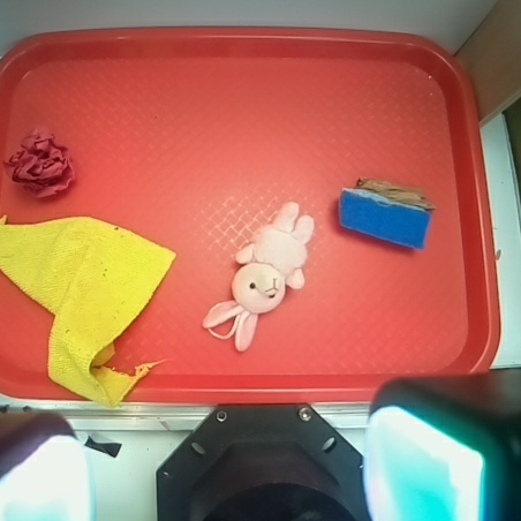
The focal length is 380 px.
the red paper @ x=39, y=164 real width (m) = 0.049
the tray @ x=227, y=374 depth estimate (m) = 0.281
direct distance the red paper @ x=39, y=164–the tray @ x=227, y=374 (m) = 0.211
